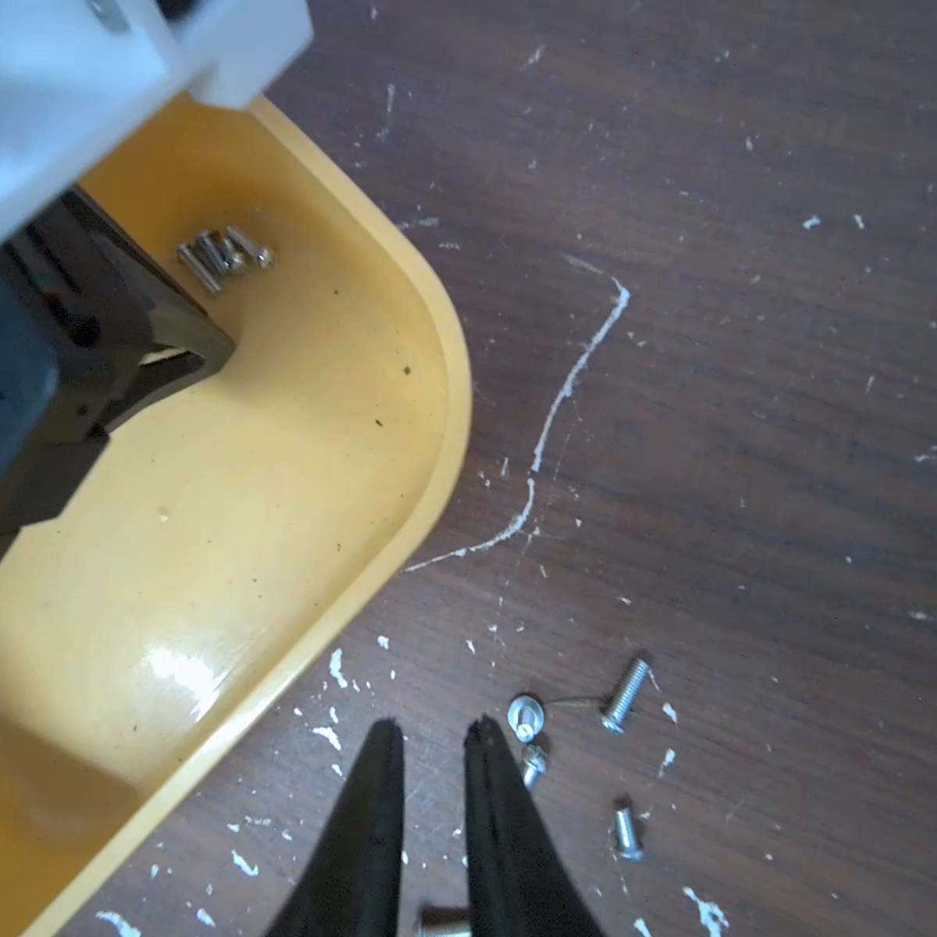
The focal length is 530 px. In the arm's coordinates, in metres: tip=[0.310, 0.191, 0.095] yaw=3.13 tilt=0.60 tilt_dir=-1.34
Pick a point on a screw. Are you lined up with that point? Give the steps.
Screw: at (635, 675)
Spot straight below the gripper: (466, 649)
Gap right in the image ≈ 0.055 m
Gap up in the image ≈ -0.004 m
Image right, in the arm's axes = (cos(yaw), sin(yaw)) = (cos(3.13), sin(3.13)) = (-1.000, 0.012)
Image up, in the arm's axes = (-sin(yaw), cos(yaw)) = (-0.012, -1.000)
Move = gap right * image right + gap up * image up = 0.055 * (-1.000, 0.012) + (-0.004) * (-0.012, -1.000) = (-0.055, 0.005) m
Goal = tip + move = (0.310, 0.191) + (-0.055, 0.005) = (0.255, 0.196) m
Distance to move = sqrt((-0.055)^2 + 0.005^2) = 0.055 m
Lined up (within 0.02 m)? 0.055 >= 0.02, so no
